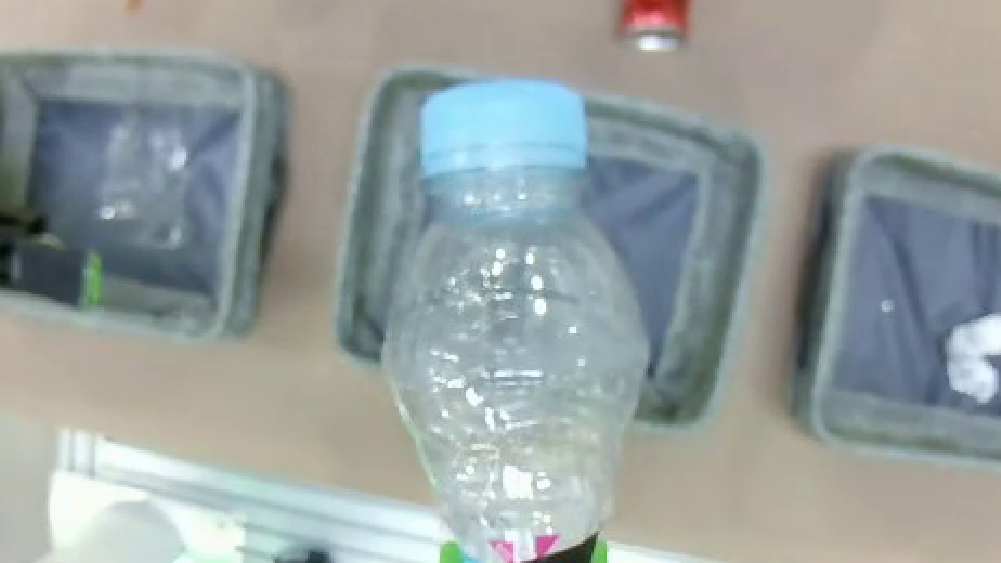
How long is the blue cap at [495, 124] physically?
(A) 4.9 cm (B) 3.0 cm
B
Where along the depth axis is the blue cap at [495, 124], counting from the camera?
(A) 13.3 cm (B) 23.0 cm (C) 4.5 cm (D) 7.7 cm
A
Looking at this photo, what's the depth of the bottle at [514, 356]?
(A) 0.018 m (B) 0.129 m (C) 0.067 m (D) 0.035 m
B
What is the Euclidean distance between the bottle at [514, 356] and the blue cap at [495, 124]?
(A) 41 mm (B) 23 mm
A
